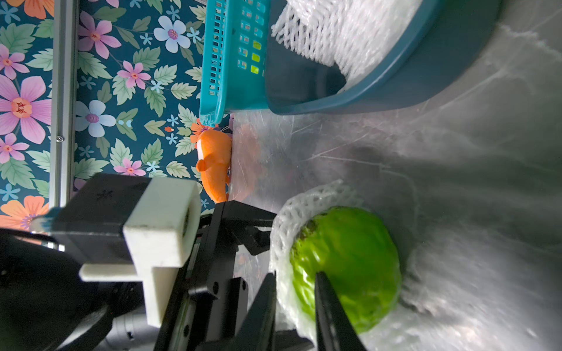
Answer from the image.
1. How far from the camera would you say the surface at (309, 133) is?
That's 23.8 cm.
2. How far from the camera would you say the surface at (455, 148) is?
That's 11.1 cm.
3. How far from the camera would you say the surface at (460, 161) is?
That's 10.9 cm.
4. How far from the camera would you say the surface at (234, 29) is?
That's 17.2 cm.
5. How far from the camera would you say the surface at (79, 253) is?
That's 8.3 cm.
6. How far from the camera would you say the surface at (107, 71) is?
That's 51.3 cm.
